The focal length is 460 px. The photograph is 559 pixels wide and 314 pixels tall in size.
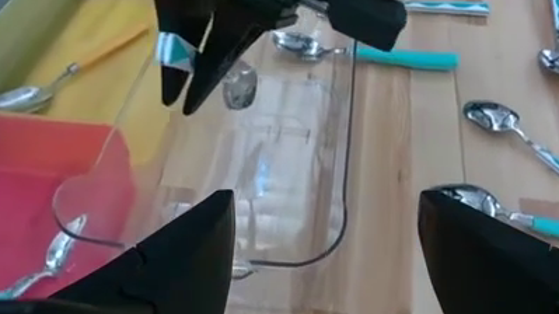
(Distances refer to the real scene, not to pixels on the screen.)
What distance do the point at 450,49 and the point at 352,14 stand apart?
1.072 feet

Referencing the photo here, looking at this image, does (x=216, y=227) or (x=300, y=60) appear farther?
(x=300, y=60)

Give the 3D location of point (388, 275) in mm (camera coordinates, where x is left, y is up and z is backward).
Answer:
(-80, -86, -334)

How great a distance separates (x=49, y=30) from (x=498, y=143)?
0.476 metres

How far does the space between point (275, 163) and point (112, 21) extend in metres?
0.274

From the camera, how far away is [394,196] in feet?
1.221

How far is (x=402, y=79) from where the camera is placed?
450 millimetres

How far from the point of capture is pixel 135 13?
0.524 meters

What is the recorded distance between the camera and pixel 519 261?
70 millimetres

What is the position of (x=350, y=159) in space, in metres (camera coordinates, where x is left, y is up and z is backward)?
(-0.062, -0.001, -0.395)

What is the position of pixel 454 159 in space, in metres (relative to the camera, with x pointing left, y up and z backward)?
(-0.152, -0.002, -0.391)

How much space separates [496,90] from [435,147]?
0.331ft

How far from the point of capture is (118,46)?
483mm

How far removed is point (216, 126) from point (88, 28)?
215 mm

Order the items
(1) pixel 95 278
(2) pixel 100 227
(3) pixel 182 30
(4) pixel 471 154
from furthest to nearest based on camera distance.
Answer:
(4) pixel 471 154 > (2) pixel 100 227 > (3) pixel 182 30 > (1) pixel 95 278

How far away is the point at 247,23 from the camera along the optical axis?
8.21 inches

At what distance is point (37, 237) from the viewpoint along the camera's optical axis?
0.359 m

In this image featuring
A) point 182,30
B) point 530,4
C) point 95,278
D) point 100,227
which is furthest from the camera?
point 530,4

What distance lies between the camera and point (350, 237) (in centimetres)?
35.3

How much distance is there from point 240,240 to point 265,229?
0.021 metres

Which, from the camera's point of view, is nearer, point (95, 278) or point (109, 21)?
point (95, 278)

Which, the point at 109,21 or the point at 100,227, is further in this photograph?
the point at 109,21

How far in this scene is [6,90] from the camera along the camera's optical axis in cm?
44.2
